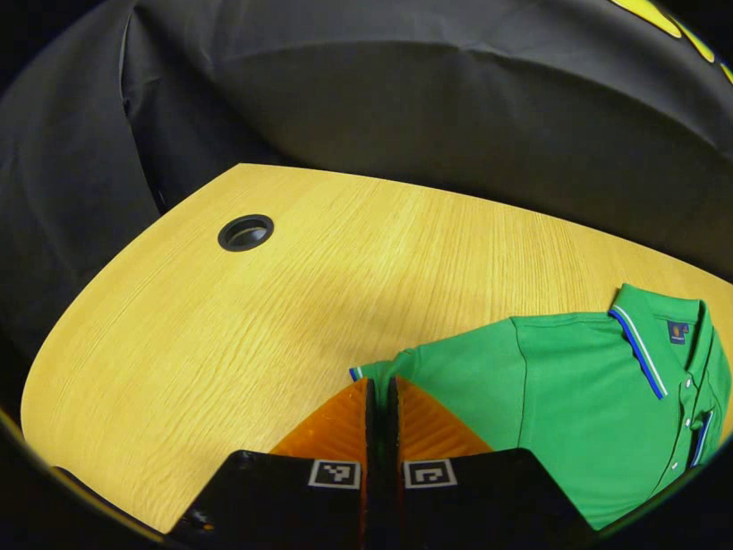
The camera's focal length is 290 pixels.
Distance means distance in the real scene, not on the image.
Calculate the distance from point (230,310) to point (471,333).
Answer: 15.2 centimetres
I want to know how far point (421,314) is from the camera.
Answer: 16.8 centimetres
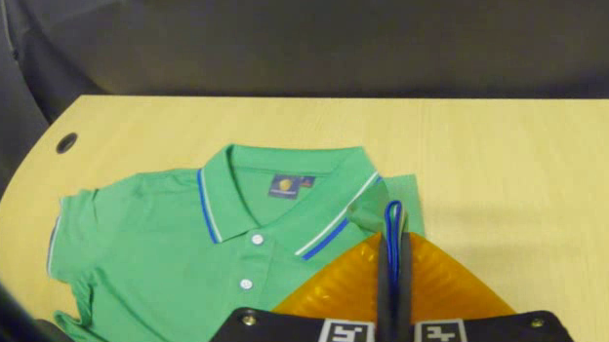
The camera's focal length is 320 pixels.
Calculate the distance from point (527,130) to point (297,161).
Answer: 23.8 centimetres
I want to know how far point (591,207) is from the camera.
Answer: 18.5 centimetres
